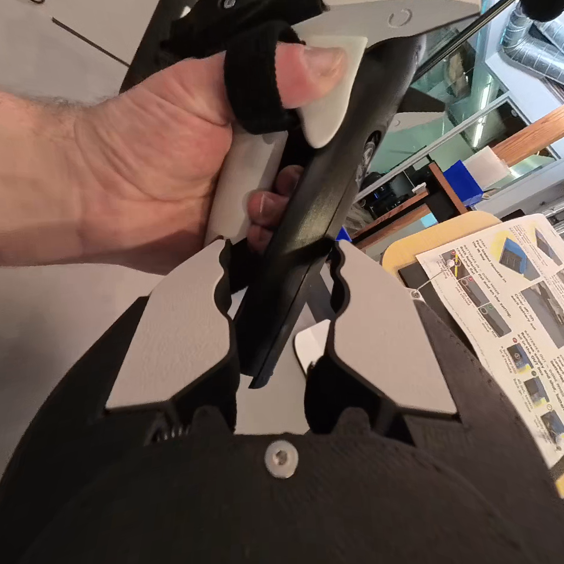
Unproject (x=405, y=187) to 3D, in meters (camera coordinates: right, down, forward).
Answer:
(2.106, -1.628, 4.668)

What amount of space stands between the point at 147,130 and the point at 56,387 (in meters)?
0.094

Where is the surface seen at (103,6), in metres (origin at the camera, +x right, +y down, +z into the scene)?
(-0.386, -0.598, 0.566)

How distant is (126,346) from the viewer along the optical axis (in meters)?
0.075

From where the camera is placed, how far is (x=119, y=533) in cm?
4.4

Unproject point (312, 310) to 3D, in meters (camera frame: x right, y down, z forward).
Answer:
(0.058, 0.049, 0.522)

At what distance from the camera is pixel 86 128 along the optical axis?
10.8 centimetres

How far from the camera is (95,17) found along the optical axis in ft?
1.726

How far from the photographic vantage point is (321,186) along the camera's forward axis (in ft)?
0.393

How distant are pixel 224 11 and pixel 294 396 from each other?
1.210 ft

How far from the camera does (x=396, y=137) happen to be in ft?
13.509

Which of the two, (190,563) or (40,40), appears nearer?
(190,563)

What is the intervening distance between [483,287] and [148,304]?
1.446 feet

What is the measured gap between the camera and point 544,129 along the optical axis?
2.011 metres

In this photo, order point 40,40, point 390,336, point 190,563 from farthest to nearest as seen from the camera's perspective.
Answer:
point 40,40 > point 390,336 > point 190,563

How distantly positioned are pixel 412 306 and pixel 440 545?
5.9cm

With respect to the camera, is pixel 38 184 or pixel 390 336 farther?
pixel 38 184

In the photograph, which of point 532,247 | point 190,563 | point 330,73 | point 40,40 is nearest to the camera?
point 190,563

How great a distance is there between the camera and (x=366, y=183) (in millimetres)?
4422

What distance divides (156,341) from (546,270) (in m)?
0.556

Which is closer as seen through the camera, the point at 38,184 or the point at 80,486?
the point at 80,486

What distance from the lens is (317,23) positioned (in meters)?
0.102

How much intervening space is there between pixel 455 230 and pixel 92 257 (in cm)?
45.7
